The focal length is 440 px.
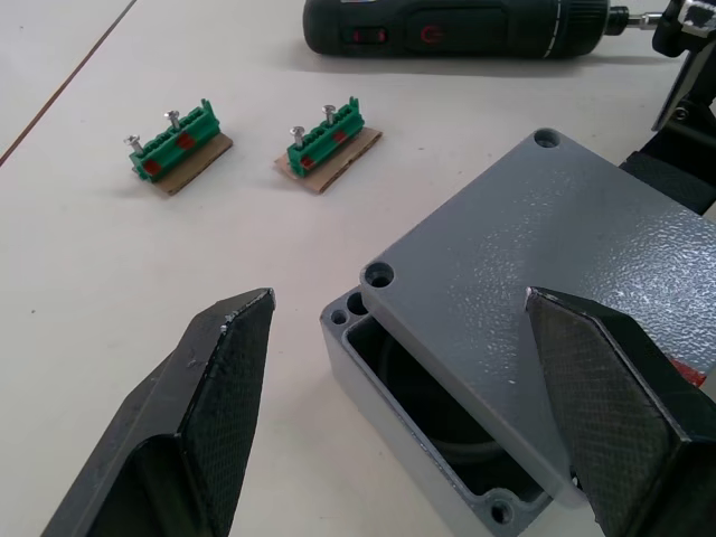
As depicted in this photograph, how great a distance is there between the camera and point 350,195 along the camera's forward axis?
8.21 inches

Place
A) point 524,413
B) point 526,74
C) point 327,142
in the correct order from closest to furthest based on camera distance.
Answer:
point 524,413
point 327,142
point 526,74

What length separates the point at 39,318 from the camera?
0.17 m

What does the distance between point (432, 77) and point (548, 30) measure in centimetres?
6.6

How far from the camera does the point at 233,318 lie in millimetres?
78

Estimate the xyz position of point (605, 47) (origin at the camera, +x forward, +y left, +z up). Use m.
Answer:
(0.269, -0.151, 0.134)

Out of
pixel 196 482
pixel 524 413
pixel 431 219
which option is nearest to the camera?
pixel 196 482

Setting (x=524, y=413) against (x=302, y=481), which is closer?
(x=524, y=413)

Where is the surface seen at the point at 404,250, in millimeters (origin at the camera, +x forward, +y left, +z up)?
(118, -12, 4)

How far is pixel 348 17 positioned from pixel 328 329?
0.635 feet

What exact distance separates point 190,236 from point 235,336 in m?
0.13

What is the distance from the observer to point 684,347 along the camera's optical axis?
100 millimetres

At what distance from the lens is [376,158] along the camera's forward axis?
0.22 m

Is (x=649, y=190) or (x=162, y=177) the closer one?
(x=649, y=190)

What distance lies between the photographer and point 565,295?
91 mm

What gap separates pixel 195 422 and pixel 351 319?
0.07 m

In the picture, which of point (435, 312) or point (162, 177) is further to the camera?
point (162, 177)

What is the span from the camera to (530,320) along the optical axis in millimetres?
106

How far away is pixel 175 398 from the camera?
0.06 meters

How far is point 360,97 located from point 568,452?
21.0 centimetres

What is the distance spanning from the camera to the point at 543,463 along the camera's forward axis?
90 mm

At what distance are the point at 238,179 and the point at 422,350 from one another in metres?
0.15

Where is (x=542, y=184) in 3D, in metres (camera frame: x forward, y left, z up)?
(0.128, -0.053, 0.024)
